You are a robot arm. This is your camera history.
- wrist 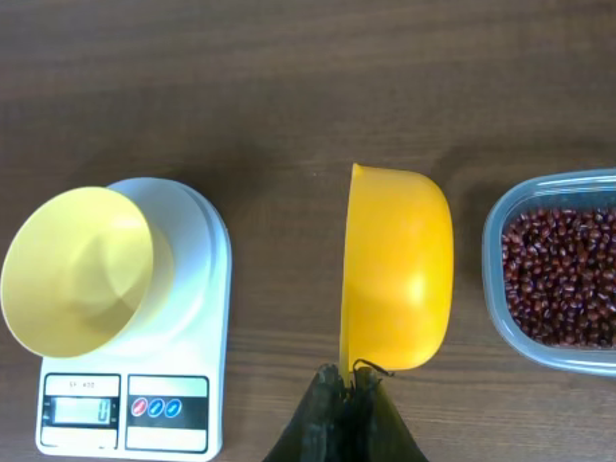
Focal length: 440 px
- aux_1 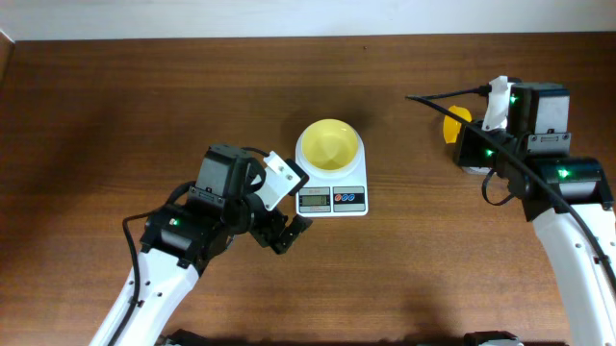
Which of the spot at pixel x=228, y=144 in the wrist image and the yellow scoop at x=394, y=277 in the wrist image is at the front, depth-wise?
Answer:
The yellow scoop at x=394, y=277 in the wrist image.
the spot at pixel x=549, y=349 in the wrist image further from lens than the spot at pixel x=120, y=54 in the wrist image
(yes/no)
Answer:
No.
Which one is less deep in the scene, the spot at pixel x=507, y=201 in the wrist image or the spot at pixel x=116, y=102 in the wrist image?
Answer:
The spot at pixel x=507, y=201 in the wrist image.
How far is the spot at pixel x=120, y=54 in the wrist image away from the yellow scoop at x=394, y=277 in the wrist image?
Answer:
481 mm.
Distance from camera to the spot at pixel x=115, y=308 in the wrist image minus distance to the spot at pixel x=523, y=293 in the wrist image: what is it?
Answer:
78 mm.
